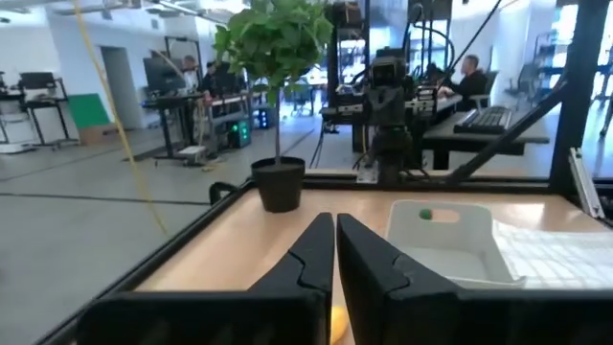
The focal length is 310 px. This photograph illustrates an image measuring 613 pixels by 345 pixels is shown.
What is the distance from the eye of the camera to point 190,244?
0.548 meters

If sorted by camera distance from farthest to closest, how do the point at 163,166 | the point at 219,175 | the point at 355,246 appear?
the point at 163,166, the point at 219,175, the point at 355,246

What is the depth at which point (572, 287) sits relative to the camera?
0.348 metres

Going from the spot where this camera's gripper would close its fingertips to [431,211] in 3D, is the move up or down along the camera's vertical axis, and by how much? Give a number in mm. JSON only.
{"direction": "down", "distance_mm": 35}

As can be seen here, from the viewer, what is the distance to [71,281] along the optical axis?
184.9 cm

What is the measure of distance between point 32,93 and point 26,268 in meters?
4.503

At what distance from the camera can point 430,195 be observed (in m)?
0.688

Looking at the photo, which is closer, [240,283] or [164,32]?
[240,283]

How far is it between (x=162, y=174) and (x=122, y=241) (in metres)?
1.646

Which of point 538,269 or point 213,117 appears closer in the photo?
point 538,269

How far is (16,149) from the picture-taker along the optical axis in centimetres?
502.3

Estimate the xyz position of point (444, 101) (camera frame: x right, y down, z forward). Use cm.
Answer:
(54.2, -29.8, 123.2)

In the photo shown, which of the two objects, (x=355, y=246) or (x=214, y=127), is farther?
(x=214, y=127)

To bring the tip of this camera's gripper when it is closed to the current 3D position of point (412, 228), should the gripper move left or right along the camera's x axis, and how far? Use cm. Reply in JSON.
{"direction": "right", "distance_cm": 14.8}

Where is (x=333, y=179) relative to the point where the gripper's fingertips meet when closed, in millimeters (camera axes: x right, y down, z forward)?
(53, -9, 679)

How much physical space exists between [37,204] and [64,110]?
298.4cm

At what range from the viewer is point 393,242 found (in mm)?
468

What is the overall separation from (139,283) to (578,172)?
0.810 m

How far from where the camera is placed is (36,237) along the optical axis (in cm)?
245.3

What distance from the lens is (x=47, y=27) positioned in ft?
16.639

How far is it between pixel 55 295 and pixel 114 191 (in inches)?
74.73

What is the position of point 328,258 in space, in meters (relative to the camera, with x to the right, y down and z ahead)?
(0.004, 0.019, 0.073)

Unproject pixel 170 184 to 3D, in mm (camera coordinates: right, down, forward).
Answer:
(-1542, 96, 3454)

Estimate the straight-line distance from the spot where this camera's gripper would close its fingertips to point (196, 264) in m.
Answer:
0.437

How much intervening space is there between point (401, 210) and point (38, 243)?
2.928 m

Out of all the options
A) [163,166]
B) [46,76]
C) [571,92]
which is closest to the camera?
[571,92]

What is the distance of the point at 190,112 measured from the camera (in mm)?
4275
